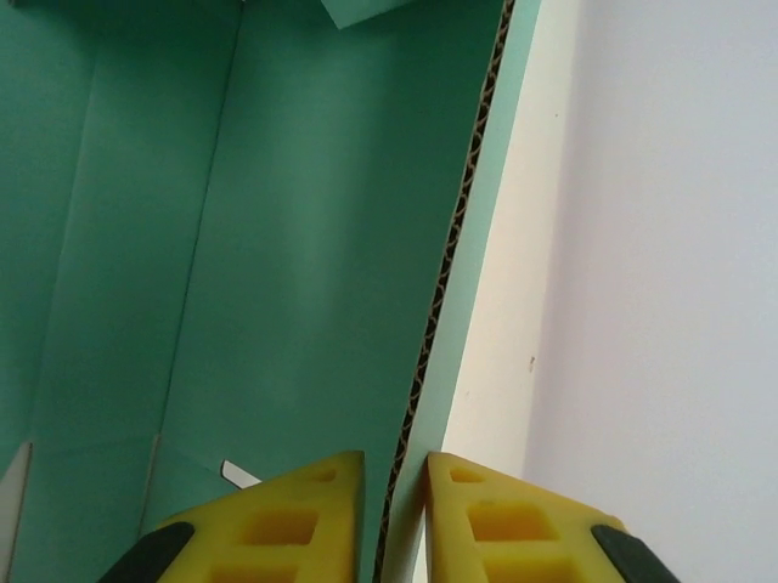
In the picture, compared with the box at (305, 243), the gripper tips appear lower.
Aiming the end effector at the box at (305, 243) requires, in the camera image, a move up.
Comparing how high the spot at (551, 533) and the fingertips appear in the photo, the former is lower.
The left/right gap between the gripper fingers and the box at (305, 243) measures 1.0 inches left.
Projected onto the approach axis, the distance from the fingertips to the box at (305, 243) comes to 2.3 inches.
